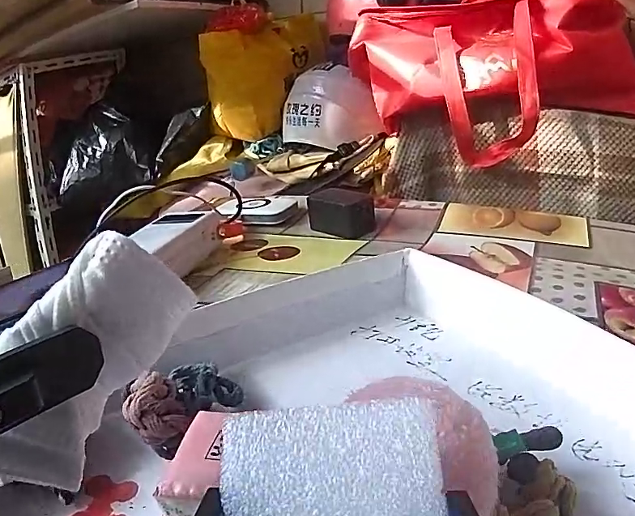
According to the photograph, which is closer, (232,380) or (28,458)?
(28,458)

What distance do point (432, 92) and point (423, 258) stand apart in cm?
39.2

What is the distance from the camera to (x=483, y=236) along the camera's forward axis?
1.569ft

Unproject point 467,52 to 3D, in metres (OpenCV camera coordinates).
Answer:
(0.194, -0.287, 0.617)

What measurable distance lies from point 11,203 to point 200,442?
40.92 inches

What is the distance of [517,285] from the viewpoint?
0.368 m

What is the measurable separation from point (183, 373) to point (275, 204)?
14.11 inches

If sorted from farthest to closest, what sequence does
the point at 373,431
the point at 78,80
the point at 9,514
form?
the point at 78,80
the point at 9,514
the point at 373,431

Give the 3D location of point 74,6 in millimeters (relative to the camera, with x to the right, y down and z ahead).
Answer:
(-393, -439, 684)

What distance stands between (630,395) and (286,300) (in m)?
0.200

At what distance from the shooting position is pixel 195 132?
3.124 feet

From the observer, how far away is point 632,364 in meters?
0.198

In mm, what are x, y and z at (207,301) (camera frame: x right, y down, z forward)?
(-87, 33, 390)

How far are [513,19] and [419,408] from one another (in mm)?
647

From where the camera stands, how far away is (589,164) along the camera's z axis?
587mm

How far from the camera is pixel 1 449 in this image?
0.112 metres

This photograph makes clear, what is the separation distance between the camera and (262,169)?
0.890 metres

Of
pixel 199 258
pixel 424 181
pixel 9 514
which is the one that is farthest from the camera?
pixel 424 181

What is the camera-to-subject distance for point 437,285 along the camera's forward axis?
1.034 ft

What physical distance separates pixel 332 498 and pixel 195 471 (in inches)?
3.53

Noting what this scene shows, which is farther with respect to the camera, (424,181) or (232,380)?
(424,181)

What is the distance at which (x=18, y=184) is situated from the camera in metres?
0.951
